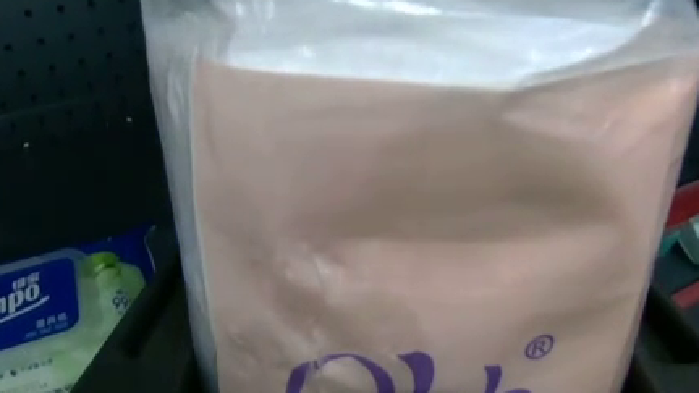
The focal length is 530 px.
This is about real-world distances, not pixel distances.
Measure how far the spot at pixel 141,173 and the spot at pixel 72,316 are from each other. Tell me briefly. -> Around 17.1cm, point to point.
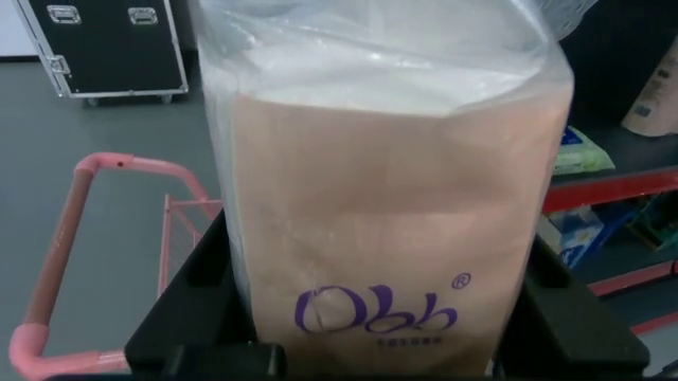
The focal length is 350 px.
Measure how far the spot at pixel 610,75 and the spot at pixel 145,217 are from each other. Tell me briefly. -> Around 182.3cm, point to point.
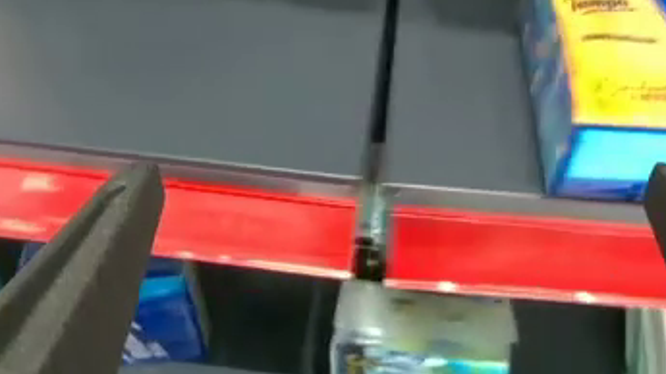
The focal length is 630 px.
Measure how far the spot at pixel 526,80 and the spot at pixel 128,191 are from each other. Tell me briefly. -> Around 26.9cm, point to point.
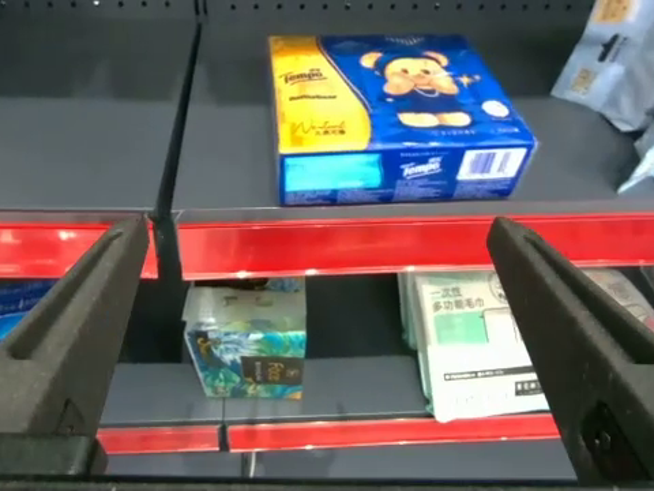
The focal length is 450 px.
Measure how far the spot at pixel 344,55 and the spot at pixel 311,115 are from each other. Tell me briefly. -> Around 8.1cm, point to point.
